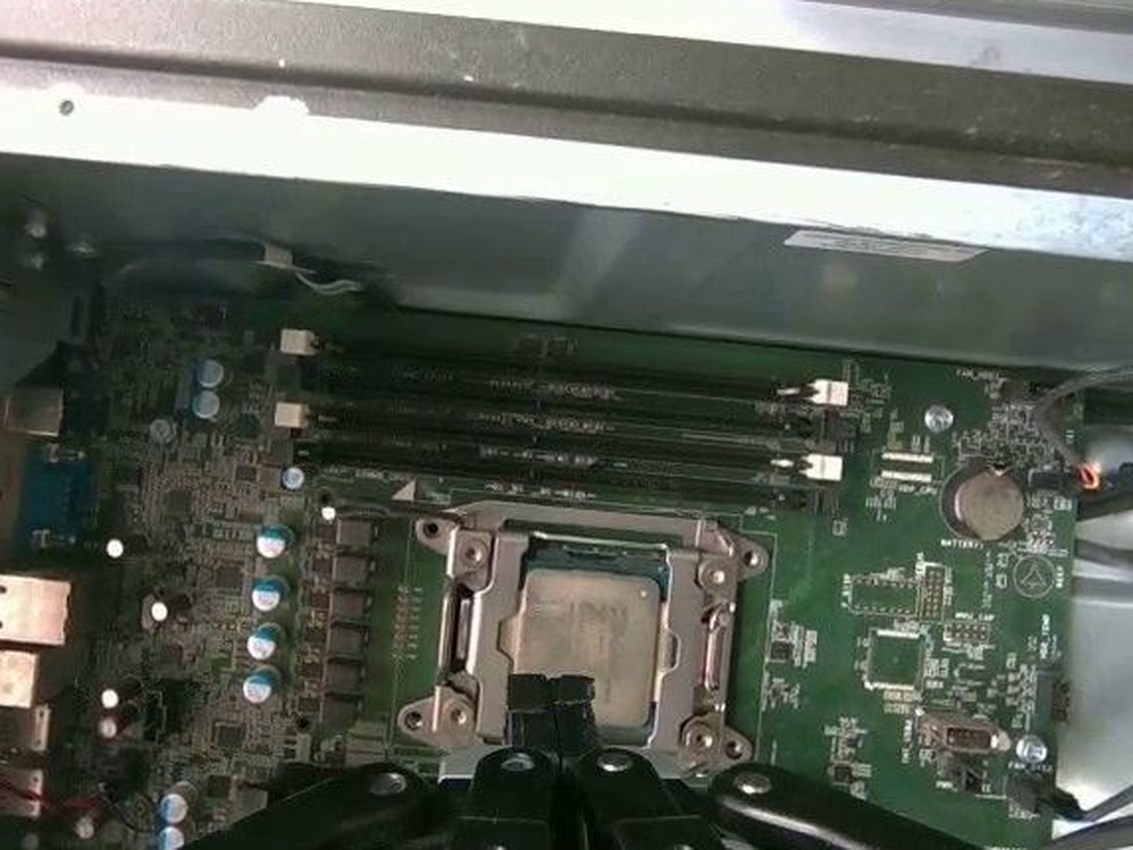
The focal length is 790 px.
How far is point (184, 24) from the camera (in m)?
0.081
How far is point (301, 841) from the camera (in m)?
0.095
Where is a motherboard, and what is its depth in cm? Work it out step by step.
Pixel: (348, 514)
Endpoints: (102, 584), (1069, 569)
Span in the image = sqrt((1069 - 102)**2 + (584 - 569)**2) = 967 px
Actual span ~ 28.3 cm
Distance = focal length * actual span / span in the image = 790 * 28.3 / 967 = 23.1 cm
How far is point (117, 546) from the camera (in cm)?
21.7
